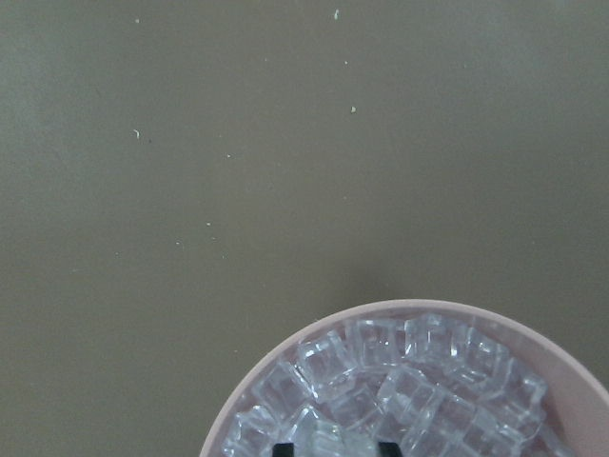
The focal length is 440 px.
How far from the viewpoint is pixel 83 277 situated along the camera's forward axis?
0.308 meters

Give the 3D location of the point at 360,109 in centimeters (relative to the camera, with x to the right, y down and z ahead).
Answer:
(3.8, -8.5, 30.8)

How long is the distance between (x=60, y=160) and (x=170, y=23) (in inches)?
5.09

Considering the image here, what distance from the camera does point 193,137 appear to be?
31.5cm

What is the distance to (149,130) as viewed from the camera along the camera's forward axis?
0.318 meters

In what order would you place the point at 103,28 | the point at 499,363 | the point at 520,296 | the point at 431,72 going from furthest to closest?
the point at 103,28
the point at 431,72
the point at 520,296
the point at 499,363

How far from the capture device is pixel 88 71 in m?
0.328

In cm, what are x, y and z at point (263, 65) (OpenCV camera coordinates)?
(-3.0, -11.9, 31.8)

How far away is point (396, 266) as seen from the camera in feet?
0.960

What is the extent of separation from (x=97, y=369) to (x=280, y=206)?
0.166 metres

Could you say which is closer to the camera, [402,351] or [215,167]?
[402,351]

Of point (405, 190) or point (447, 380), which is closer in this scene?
point (447, 380)

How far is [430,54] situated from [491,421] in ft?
0.772

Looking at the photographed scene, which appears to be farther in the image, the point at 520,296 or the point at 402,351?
the point at 520,296

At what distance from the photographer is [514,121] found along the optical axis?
298mm

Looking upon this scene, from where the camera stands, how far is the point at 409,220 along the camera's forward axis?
0.296 metres

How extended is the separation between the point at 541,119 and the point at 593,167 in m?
0.045

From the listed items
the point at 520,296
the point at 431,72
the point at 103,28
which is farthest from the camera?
the point at 103,28

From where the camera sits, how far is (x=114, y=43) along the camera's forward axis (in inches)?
12.98

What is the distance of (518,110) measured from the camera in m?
0.299

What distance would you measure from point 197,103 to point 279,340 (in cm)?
17.7

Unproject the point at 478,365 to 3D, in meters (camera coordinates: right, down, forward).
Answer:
(0.086, 0.066, 0.219)

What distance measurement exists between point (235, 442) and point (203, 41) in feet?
0.880
